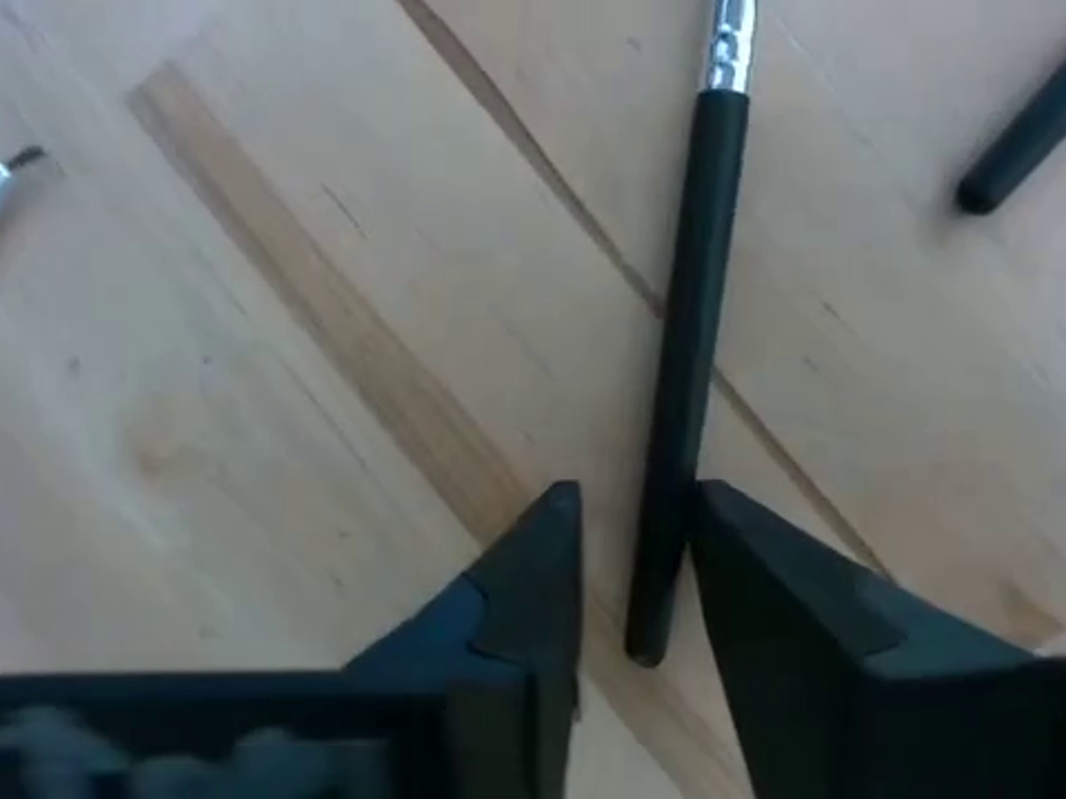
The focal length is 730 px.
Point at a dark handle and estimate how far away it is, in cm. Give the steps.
Pixel: (718, 118)
Edge pixels: (642, 664), (724, 91)
Size in pixels = √((724 - 642)² + (664 - 91)²) = 579 px
Actual size ≈ 7.7 cm
Distance = focal length × actual size / size in pixels = 730 × 7.7 / 579 = 9.7 cm
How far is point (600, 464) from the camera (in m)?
0.100
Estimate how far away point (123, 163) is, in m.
0.101
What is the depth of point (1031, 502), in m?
0.096
